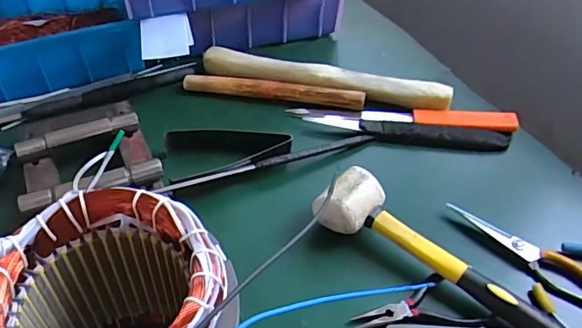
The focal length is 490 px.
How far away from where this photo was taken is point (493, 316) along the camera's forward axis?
0.449 meters

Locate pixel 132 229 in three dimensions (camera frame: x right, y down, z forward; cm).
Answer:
(-10.6, 4.4, 32.1)

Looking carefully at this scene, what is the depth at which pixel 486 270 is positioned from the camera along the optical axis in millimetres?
507

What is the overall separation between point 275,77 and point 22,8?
0.431 m

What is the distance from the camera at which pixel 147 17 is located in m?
0.636

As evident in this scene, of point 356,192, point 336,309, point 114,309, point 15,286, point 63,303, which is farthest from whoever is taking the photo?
point 356,192

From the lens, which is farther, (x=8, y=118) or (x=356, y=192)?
(x=8, y=118)

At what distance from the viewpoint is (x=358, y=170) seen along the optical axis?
50.0 centimetres

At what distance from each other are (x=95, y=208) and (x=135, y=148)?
24.9 cm

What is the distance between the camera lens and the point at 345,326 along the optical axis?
17.19 inches

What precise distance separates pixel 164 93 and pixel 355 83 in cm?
25.6

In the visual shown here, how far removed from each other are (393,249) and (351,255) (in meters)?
0.041

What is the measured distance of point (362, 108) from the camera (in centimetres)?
65.3

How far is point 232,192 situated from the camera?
22.27 inches

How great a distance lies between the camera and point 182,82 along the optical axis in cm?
67.0

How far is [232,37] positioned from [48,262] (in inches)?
19.41

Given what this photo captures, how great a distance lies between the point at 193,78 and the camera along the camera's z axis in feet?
2.175

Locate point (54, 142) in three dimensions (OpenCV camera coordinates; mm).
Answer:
(-262, -24, 523)

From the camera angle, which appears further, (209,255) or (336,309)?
(336,309)

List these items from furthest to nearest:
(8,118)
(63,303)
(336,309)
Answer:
(8,118), (336,309), (63,303)

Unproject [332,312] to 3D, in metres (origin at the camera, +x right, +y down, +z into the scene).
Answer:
(0.036, 0.132, 0.441)

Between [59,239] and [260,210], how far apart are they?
27.3 cm

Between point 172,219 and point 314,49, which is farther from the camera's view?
point 314,49
